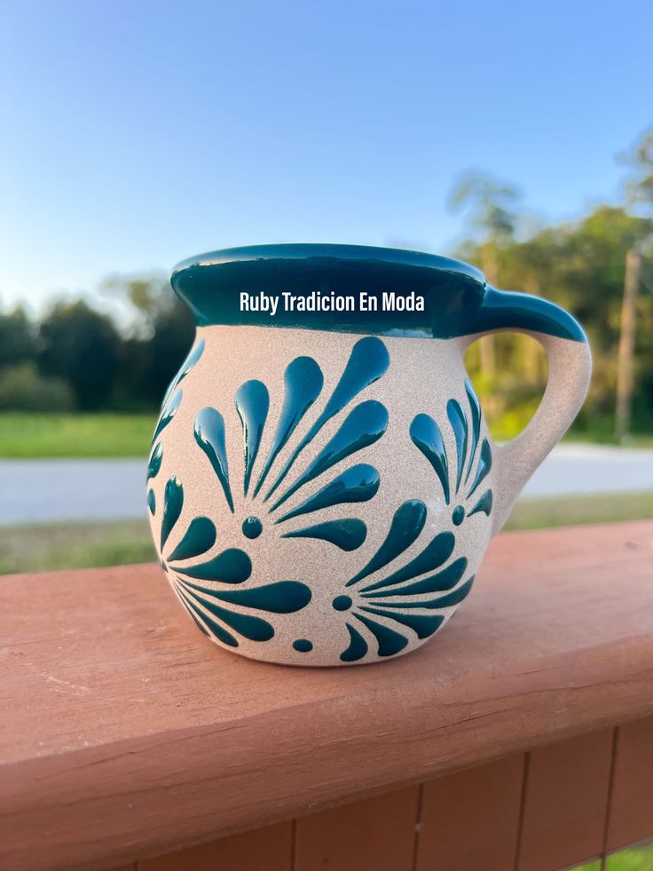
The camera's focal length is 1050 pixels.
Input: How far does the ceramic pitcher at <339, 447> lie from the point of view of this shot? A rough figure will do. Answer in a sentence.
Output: The ceramic pitcher at <339, 447> appears at a camera distance of 265 mm.
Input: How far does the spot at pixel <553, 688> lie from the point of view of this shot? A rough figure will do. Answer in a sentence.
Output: The spot at pixel <553, 688> appears at a camera distance of 296 mm.
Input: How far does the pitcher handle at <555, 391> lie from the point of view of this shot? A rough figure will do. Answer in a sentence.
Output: The pitcher handle at <555, 391> appears at a camera distance of 313 mm.
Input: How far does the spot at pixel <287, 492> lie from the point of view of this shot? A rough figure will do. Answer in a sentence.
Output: The spot at pixel <287, 492> appears at a camera distance of 264 mm.
